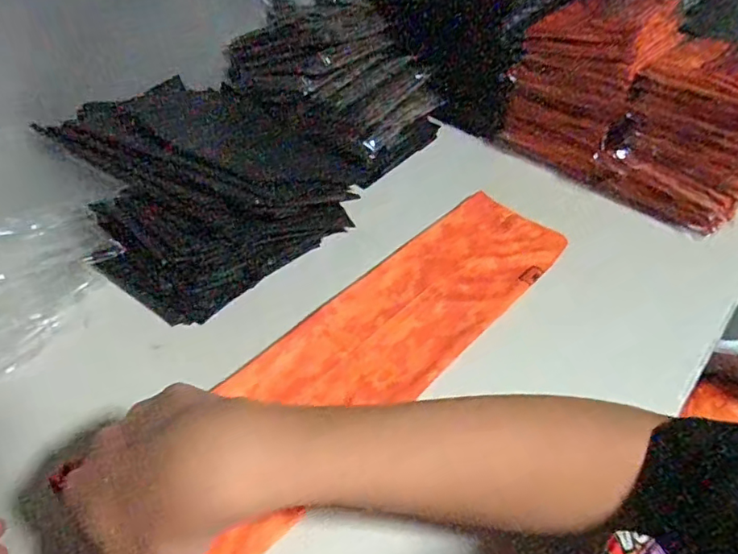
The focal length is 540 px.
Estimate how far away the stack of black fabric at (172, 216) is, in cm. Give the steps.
Endpoints: (94, 264), (310, 164)
Physical size ≈ 24.5 cm
Apparent size = √((310 − 94)² + (264 − 164)²) = 238 px
Distance from the camera = focal length × physical size ÷ apparent size = 540 × 24.5 ÷ 238 = 55.6 cm
